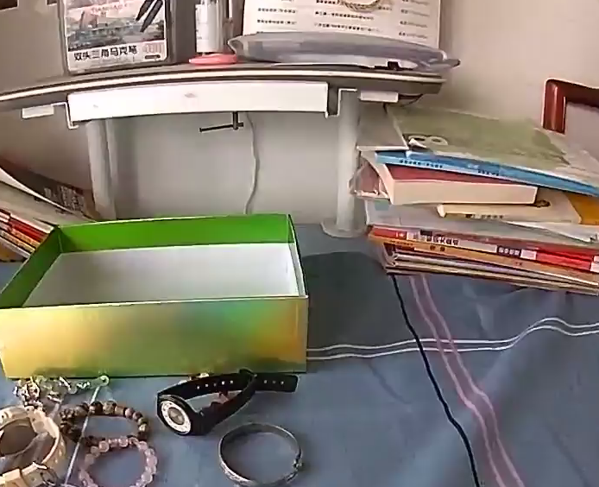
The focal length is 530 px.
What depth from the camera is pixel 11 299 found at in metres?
0.442

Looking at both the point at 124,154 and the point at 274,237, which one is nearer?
the point at 274,237

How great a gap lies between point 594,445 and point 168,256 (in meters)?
0.478

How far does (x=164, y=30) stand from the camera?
0.575 meters

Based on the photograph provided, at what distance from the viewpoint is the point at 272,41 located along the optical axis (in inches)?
20.47

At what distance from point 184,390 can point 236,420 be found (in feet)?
0.150

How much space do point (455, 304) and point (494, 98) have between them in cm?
39.2

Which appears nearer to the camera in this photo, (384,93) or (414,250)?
(384,93)

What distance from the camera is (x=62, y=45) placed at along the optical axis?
0.571 metres

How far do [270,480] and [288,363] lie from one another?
0.127 meters

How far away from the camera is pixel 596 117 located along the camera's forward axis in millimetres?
786

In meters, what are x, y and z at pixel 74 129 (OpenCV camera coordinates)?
(-0.335, -0.186, 0.750)

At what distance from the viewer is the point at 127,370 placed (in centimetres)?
42.7

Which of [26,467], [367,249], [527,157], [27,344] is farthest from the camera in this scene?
[367,249]

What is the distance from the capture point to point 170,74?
1.566ft

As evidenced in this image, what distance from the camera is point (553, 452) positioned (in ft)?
1.150

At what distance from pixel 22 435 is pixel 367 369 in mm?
290

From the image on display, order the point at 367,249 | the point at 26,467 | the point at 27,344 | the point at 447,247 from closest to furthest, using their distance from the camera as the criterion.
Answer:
the point at 26,467
the point at 27,344
the point at 447,247
the point at 367,249

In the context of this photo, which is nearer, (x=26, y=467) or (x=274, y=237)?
(x=26, y=467)

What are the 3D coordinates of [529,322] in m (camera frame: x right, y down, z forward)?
(0.243, 0.074, 0.520)

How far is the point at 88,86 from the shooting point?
18.64 inches

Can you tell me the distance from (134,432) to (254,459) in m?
0.096

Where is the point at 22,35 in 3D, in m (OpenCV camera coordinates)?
(-0.406, -0.338, 0.689)
